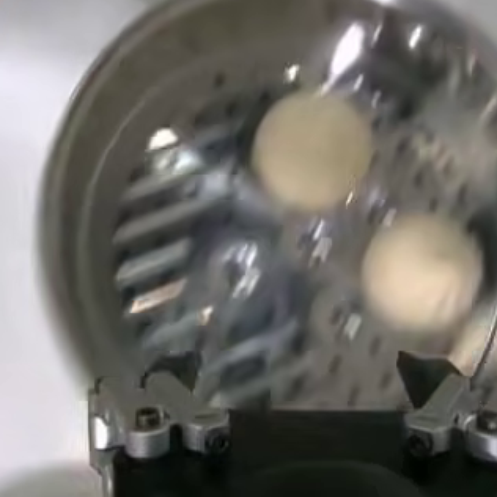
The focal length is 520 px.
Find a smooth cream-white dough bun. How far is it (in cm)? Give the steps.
Pixel: (313, 131)
Edges: (269, 192), (353, 107)
Size in pixels = √((353 − 269)² + (192 − 107)²) = 120 px
Actual size ≈ 7.4 cm
Depth = focal length × actual size ÷ size in pixels = 520 × 7.4 ÷ 120 = 32.1 cm
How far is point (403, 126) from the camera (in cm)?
36.3
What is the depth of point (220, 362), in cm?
32.3
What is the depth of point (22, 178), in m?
0.468
